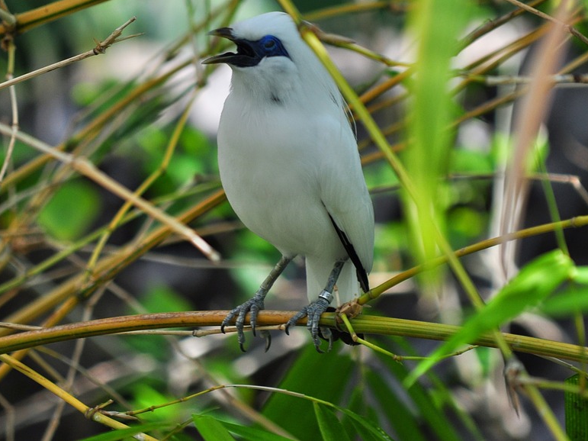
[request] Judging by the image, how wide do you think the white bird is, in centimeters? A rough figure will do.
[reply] 9 cm
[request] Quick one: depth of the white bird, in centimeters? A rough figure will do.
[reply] 80 cm
